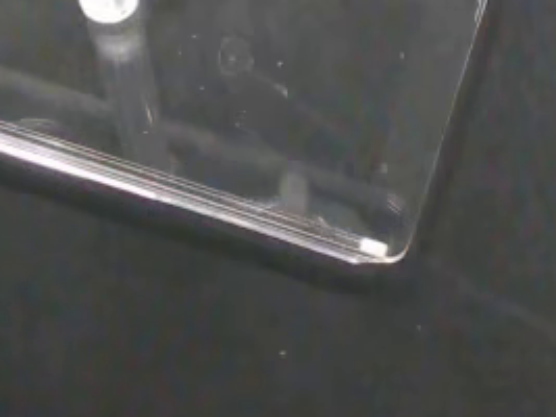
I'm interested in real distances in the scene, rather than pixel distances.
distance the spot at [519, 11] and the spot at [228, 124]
Roughly 9.1 cm in a straight line.
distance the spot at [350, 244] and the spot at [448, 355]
Roughly 3.8 cm in a straight line.
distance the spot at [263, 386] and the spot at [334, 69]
Roughly 9.0 cm in a straight line.
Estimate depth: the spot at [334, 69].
Looks like 35.3 cm.
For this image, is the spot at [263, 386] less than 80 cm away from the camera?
Yes
